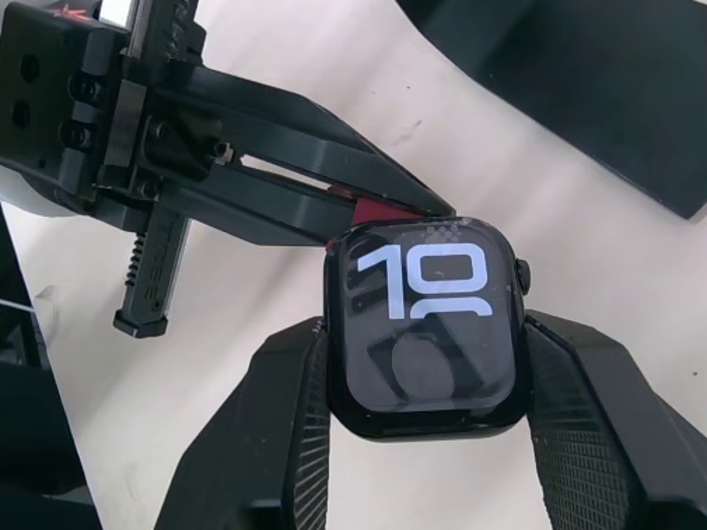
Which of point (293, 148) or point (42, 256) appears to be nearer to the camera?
point (293, 148)

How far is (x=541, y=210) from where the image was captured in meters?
0.188

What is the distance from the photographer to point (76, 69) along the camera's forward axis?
11.6 centimetres

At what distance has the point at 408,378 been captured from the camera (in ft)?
0.290

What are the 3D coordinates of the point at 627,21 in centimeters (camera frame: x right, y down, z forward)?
(9.5, -8.4, 18.7)

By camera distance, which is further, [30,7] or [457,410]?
[30,7]

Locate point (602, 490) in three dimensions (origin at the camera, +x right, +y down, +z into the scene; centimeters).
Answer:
(2.9, 2.6, 6.2)

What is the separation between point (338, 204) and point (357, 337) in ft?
0.118

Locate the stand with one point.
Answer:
(620, 53)

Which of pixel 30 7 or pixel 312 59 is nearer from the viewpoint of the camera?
pixel 30 7

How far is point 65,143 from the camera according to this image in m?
0.120

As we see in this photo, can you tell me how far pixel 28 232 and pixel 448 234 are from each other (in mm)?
406

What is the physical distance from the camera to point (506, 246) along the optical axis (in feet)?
0.322

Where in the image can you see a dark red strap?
(375, 214)

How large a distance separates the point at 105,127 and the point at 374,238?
6.7cm

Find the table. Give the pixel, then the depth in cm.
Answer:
[702,304], 15.2 cm

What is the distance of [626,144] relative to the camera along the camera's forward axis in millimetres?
176

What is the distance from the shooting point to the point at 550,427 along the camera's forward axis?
8.1 cm

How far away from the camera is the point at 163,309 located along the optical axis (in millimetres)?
152
